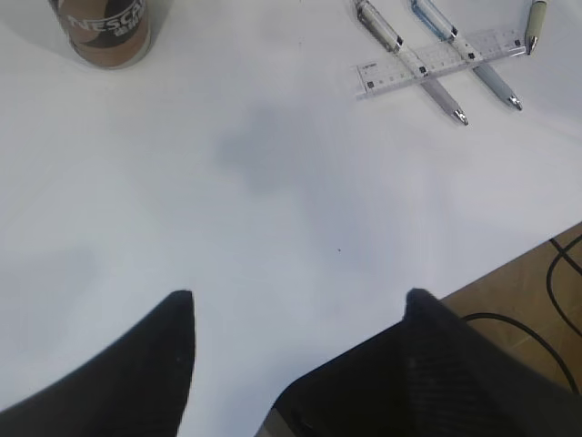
From the hand camera's perspective, the bottle at (107,31) is offset from the gripper centerline by 7.2 cm up.
The bottle at (107,31) lies to the gripper's left.
Measured left/right from the fingertips, the ruler at (380,76) sits 7.1 cm right.
The gripper's vertical error to the ruler at (380,76), expressed in its own frame, is 3.7 cm up.
